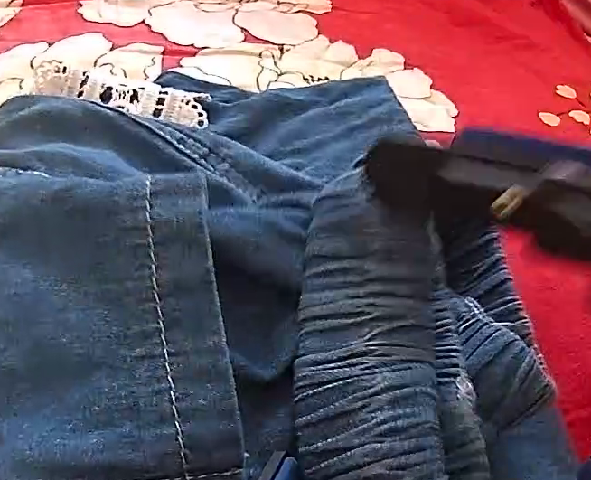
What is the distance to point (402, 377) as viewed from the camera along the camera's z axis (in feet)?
0.379

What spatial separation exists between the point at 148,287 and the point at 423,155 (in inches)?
2.73

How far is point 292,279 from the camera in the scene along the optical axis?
13.9 cm

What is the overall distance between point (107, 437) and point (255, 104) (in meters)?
0.155

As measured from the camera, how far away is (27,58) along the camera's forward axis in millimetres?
264

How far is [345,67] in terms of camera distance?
1.052 feet

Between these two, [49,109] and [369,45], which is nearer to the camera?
[49,109]

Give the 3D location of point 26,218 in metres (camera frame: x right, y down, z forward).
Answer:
(-0.066, -0.008, 0.125)

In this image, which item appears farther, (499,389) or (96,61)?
(96,61)

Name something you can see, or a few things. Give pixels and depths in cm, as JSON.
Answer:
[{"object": "pants", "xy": [91, 315], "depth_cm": 11.7}]

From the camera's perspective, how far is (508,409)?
0.455ft

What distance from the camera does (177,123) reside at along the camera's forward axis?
0.609ft

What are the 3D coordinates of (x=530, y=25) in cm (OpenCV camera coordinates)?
(19.9, -20.3, 45.0)

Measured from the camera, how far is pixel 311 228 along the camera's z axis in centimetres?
14.5

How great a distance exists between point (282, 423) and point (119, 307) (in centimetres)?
4.5

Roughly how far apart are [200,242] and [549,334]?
142mm

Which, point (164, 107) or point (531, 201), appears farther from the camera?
point (164, 107)

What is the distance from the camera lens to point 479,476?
11.1 cm
